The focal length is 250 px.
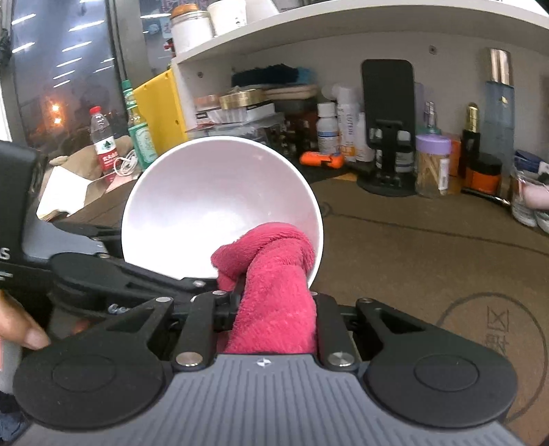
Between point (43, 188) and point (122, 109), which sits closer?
point (43, 188)

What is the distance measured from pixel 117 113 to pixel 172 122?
0.62 m

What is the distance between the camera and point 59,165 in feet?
1.70

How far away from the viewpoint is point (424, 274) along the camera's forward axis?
0.18 m

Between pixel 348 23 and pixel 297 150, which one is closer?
pixel 348 23

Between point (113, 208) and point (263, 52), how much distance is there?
435 millimetres

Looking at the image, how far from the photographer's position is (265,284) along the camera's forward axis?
95 mm

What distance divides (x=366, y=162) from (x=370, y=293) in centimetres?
25.4

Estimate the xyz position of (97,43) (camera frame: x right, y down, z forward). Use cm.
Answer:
(-71.0, -74.2, 66.6)

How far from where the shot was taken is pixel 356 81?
0.40 m

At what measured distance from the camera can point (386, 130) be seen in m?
0.28

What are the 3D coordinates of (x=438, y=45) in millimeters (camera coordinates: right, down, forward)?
(263, -282, 273)

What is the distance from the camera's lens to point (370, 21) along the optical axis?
0.827ft

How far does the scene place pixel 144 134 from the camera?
0.50 meters

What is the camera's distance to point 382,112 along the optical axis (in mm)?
280

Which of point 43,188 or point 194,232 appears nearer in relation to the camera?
point 194,232

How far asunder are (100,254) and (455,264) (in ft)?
0.88

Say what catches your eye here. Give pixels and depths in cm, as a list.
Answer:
- bowl (219,192): 19.2 cm
